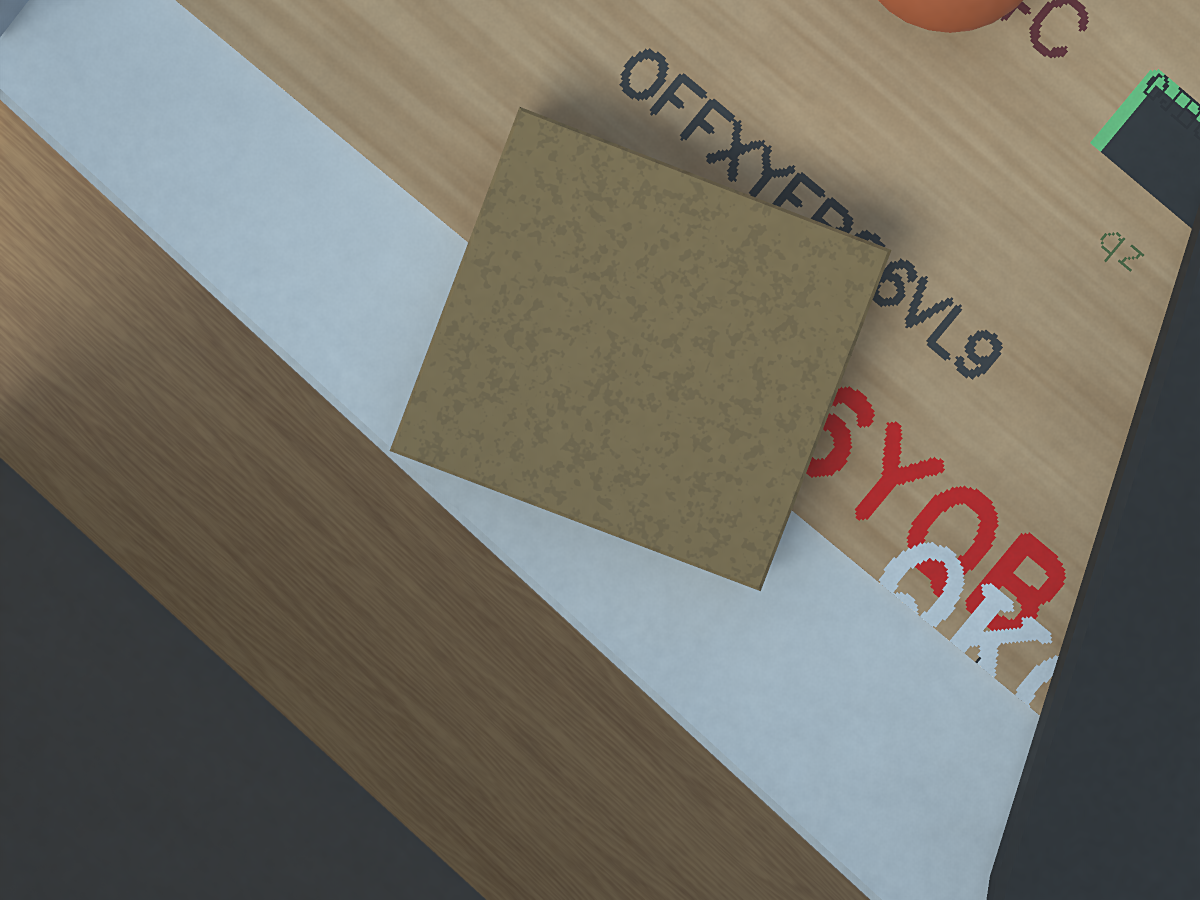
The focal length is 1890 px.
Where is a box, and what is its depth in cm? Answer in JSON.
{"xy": [640, 349], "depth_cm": 40.7}
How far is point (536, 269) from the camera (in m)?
0.406
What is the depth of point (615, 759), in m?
1.282
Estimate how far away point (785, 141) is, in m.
0.432
